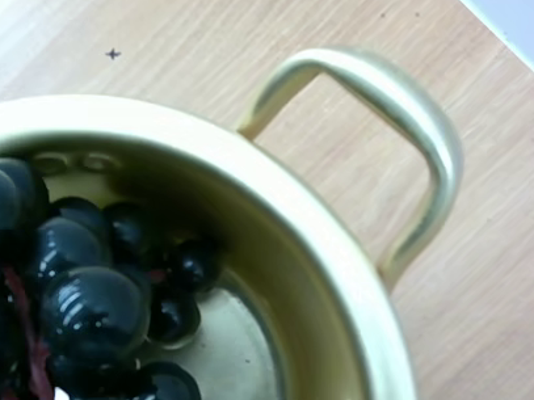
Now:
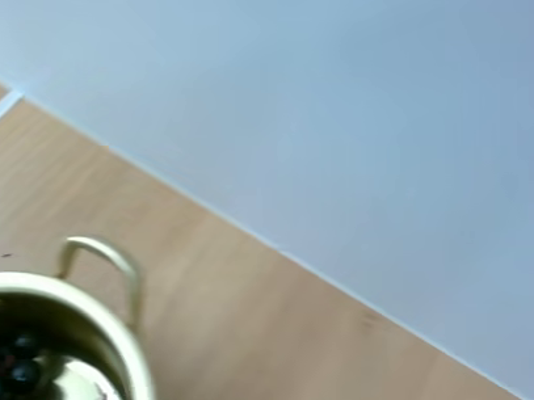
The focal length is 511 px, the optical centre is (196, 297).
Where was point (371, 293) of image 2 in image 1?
out of view
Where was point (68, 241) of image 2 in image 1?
[300, 61]
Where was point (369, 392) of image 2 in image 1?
out of view
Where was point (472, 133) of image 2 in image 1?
out of view
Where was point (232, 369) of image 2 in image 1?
[477, 344]
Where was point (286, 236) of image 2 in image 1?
out of view
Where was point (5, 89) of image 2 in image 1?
out of view
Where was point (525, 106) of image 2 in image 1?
out of view
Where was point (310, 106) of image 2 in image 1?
out of view
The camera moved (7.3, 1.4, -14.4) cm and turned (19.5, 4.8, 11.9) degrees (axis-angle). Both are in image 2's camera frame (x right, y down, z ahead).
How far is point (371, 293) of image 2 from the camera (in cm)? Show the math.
Same point in image 1: out of view, so can't triangulate
Estimated depth ≈ 32.8 cm
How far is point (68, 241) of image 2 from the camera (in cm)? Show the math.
Same point in image 1: (300, 61)
Lens distortion: small
Corrected for the turn = (300, 61) rotated by (-19.5, -4.8, -11.9) degrees = (220, 240)
Disparity in x = 220 - 68 = 152 px
Pixels from centre = 220 - 196 = 24 px
Depth = (focal length * move right - pixels from centre * move ahead) / disparity = (511 * 7.3 - 24 * (-14.4)) / 152 = (3730.3 - (-345.6)) / 152 = 4075.9 / 152 = 26.8 cm
